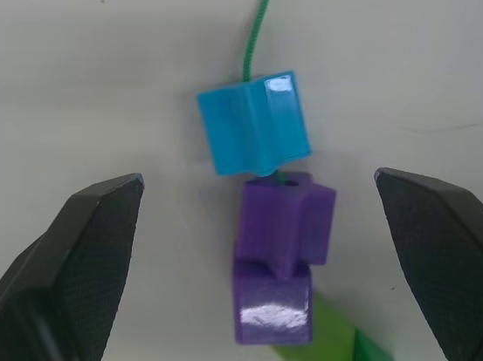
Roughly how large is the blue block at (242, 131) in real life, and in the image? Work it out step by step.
Actual size ≈ 3.2 cm
Endpoints: (209, 140), (302, 117)
Size in the image = √((302 - 209)² + (140 - 117)²) = 96 px
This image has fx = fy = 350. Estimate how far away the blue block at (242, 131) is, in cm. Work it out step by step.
Depth = focal length · actual size / size in the image = 350 · 3.2 / 96 = 11.7 cm
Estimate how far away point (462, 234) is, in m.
0.07
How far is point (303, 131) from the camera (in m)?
0.12
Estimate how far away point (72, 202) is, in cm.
7.2
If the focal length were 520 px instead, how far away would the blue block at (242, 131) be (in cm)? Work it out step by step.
Depth = focal length · actual size / size in the image = 520 · 3.2 / 96 = 17.3 cm
